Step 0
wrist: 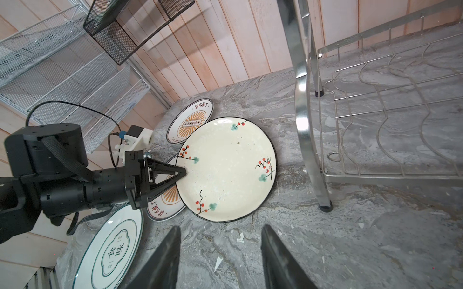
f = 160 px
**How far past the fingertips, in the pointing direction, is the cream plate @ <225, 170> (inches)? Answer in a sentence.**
To be level with the cream plate @ <225, 170>, the gripper must still advance 8.4 inches.

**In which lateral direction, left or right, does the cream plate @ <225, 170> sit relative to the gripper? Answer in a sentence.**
In the photo, the cream plate @ <225, 170> is found to the right of the gripper.

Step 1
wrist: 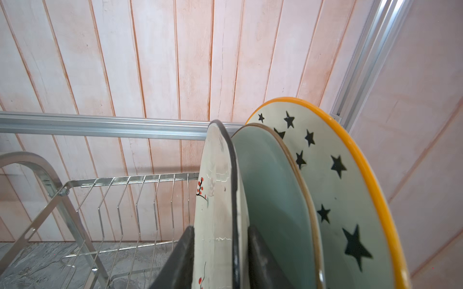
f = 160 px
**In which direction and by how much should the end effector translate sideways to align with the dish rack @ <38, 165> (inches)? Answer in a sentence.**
Compared with the fingertips, the dish rack @ <38, 165> sits off to the side by 8.6 inches left.

